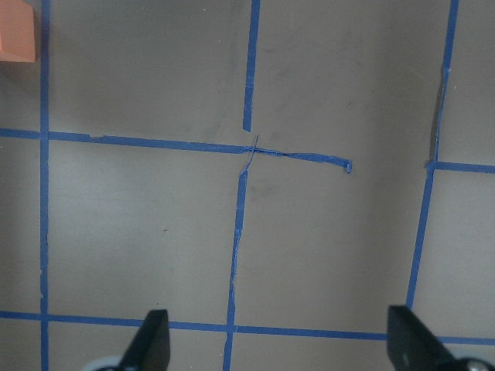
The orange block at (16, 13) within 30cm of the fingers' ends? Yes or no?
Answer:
No.
